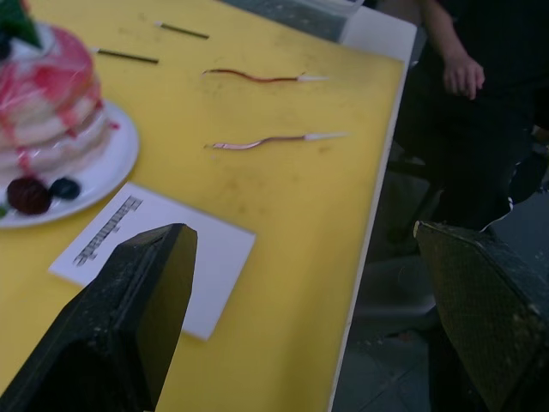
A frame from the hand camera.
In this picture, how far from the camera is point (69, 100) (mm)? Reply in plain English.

It's about 169 mm away.

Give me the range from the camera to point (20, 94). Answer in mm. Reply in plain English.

Approximately 151 mm.

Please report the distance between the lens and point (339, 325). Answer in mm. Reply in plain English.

The depth is 192 mm.

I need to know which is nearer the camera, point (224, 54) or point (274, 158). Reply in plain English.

Point (274, 158), I think.

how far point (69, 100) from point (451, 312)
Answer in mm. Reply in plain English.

That's roughly 188 mm.

